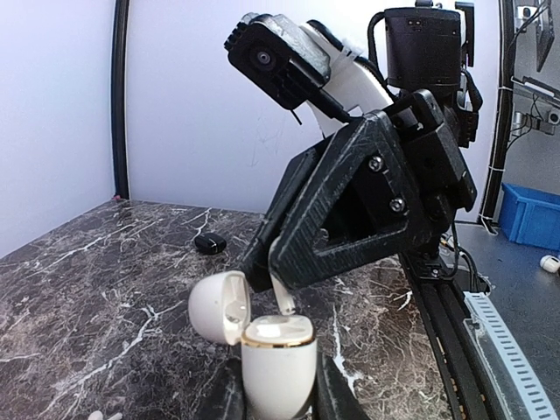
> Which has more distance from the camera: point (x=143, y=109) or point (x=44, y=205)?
Point (x=143, y=109)
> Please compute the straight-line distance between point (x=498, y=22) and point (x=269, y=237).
0.824 m
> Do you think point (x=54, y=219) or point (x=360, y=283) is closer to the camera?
Point (x=360, y=283)
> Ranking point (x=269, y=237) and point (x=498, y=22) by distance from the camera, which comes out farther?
Point (x=498, y=22)
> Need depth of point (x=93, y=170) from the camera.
0.699 m
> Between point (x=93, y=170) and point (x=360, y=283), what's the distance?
0.702 m
